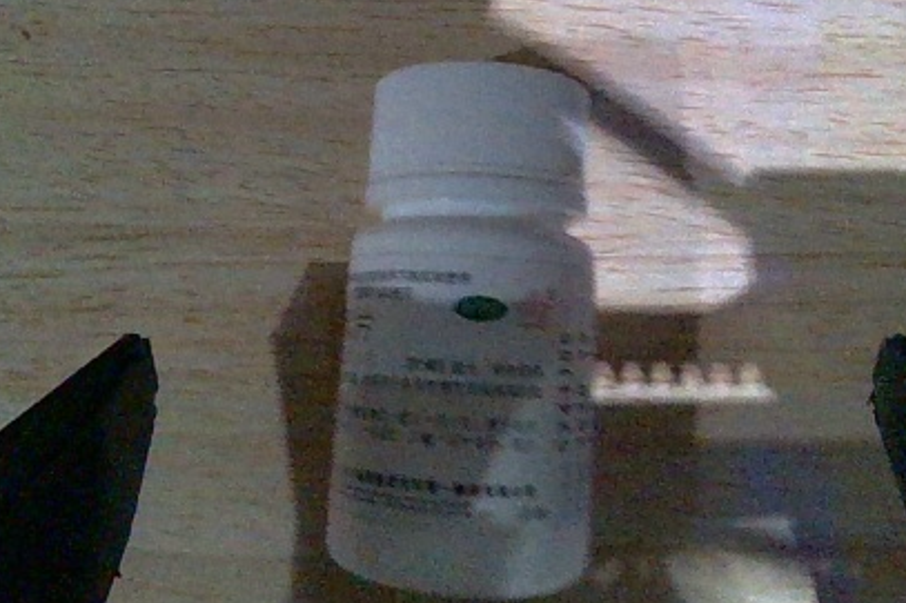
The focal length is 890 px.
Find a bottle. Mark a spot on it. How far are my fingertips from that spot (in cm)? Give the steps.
Where the fingertips would meet: at (506, 371), depth ≈ 10.0 cm
Bottle: at (464, 363), depth ≈ 9.3 cm
Forward = object depth - fingertip depth = 9.3 - 10.0 = -0.7 cm
Right of the fingertips ≈ -0.5 cm
Down from the fingertips ≈ -0.2 cm
Total distance = √(forward² + right² + down²) = √((-0.7)² + (-0.5)² + (-0.2)²) = 0.9 cm
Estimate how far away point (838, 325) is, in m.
0.119
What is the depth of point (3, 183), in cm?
13.0
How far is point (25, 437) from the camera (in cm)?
8.2
